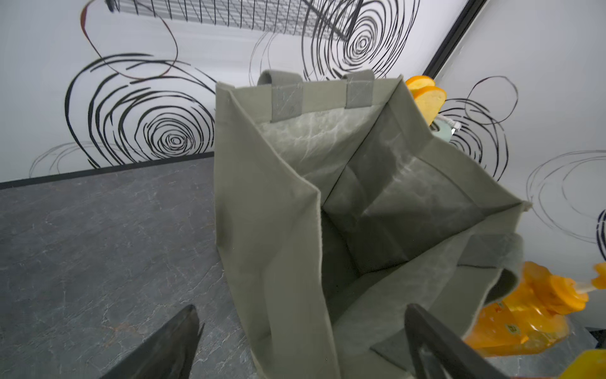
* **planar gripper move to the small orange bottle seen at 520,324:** Right 258 millimeters, down 154 millimeters
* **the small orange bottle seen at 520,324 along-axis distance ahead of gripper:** 93 millimeters
